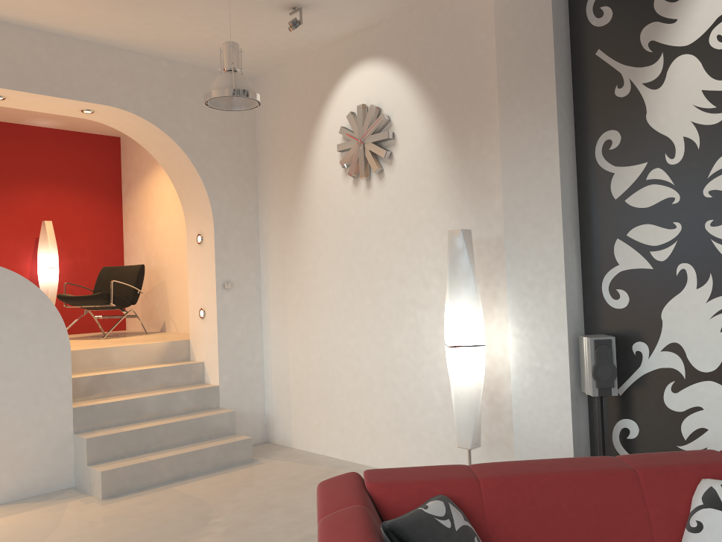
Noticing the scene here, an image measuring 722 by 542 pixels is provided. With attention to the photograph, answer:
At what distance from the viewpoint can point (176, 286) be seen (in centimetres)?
755

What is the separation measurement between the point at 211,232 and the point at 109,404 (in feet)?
5.70

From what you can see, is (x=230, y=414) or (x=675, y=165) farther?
(x=230, y=414)

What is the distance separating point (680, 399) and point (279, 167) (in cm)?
393

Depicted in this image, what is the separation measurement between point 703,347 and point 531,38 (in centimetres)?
203

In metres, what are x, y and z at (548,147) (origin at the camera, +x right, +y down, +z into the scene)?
(1.11, -0.73, 3.91)

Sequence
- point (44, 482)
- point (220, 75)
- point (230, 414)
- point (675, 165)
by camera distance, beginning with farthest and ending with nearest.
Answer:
1. point (230, 414)
2. point (44, 482)
3. point (220, 75)
4. point (675, 165)

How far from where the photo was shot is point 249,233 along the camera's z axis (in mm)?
6297

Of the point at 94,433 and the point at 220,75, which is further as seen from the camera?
the point at 94,433

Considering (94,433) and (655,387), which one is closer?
(655,387)

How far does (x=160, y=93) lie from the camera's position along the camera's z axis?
225 inches

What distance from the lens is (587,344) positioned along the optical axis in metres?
3.70

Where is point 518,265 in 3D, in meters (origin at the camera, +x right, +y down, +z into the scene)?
(0.97, -0.03, 4.07)

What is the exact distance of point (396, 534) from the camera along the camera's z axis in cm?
202

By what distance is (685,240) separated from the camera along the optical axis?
11.7 feet

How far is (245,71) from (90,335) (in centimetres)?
370

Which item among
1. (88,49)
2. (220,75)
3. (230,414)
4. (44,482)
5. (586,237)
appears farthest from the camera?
(230,414)

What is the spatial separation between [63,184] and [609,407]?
6.82 meters

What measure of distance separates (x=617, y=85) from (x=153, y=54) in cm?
383

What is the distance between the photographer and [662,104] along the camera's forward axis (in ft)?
11.9

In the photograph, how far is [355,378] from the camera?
5425 millimetres

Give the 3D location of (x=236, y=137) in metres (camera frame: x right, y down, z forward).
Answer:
(-1.18, -1.26, 6.24)

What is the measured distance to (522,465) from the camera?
2.54 m
